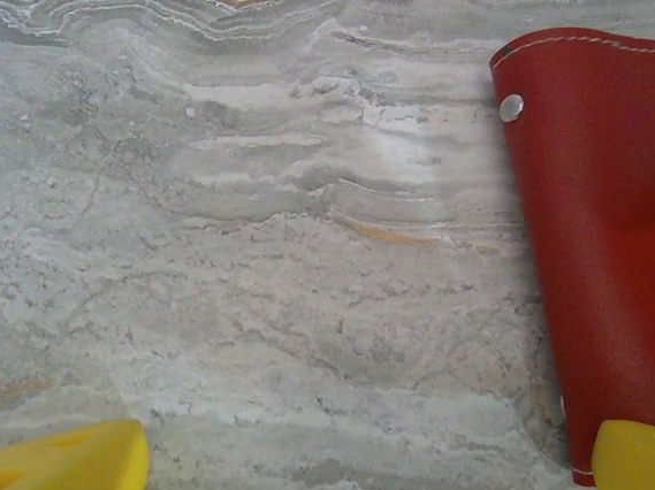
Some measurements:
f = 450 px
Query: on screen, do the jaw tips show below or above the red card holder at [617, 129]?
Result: below
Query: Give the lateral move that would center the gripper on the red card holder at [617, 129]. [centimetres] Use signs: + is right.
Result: 6.1
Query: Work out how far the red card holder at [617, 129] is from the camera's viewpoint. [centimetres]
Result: 11.1
